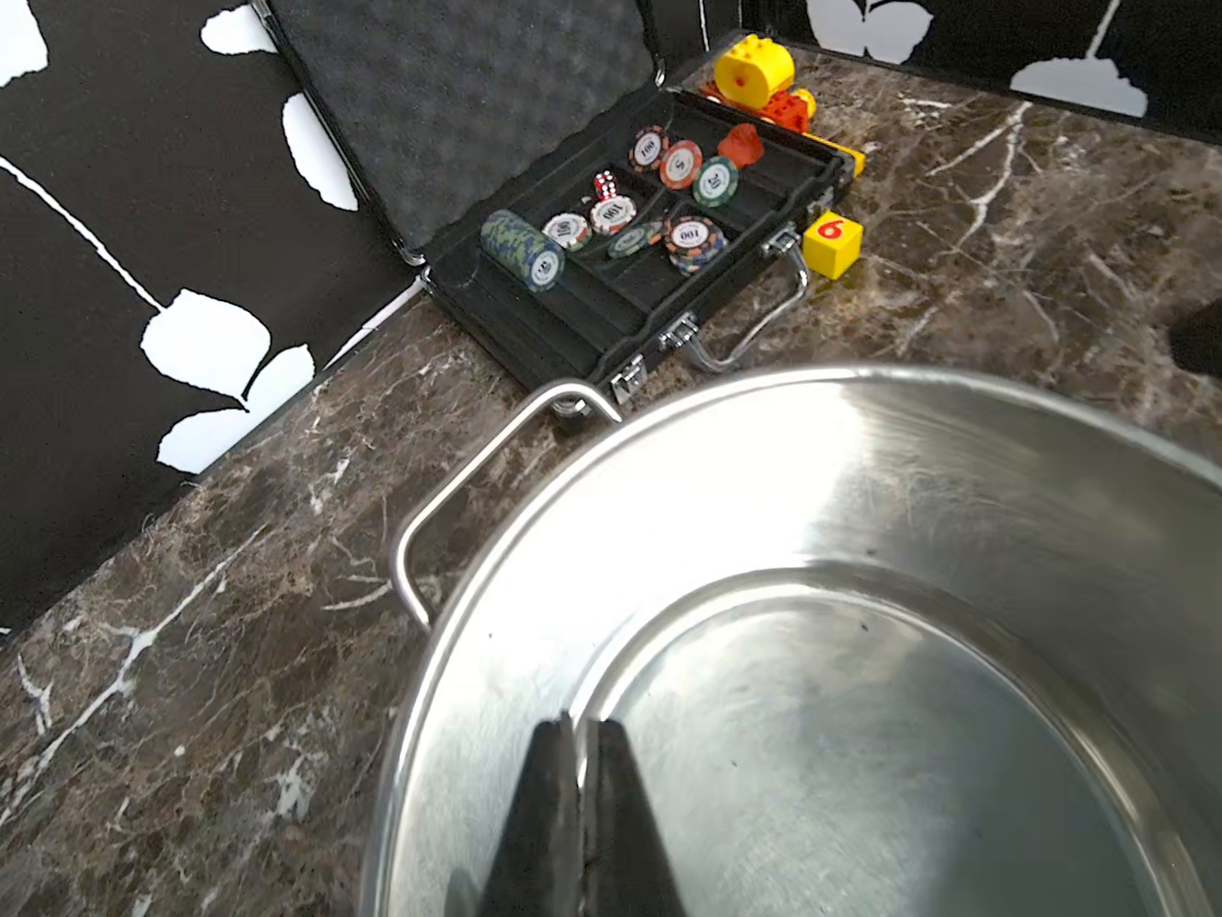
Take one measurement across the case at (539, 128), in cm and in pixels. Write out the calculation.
Actual size ≈ 29.0 cm
Endpoints: (395, 243), (654, 38)
Size in the image = √((654 − 395)² + (243 − 38)²) = 330 px
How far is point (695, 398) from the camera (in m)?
0.22
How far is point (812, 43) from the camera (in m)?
0.70
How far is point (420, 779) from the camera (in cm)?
17.0
